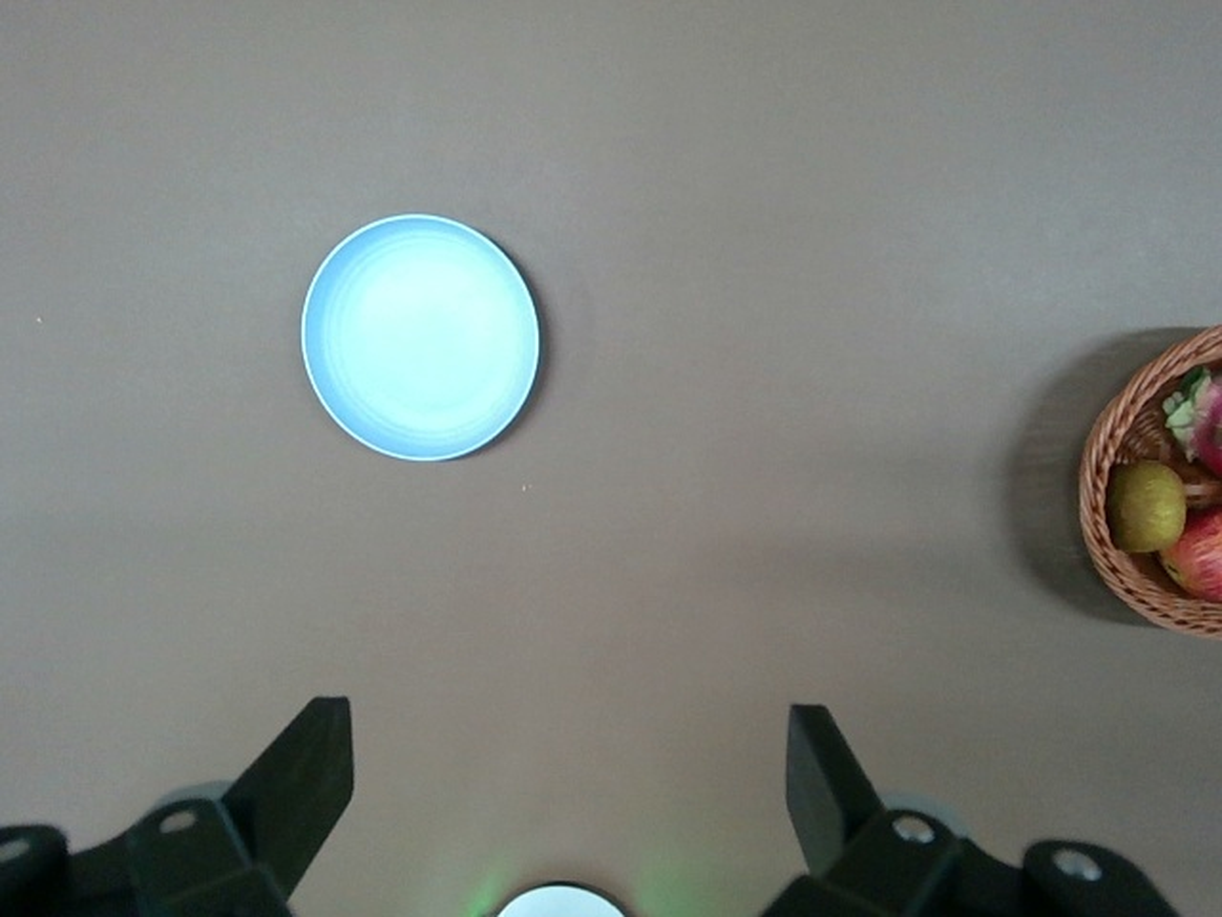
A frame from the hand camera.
The apple is the target; the vertical direction the blue plate at (417, 319) needs to travel in the image is down.
Compared with the apple, the blue plate at (417, 319) sits to the left in the photo.
the way the wicker basket at (1131, 434) has to move sideways to be horizontally centred in the shot: left.
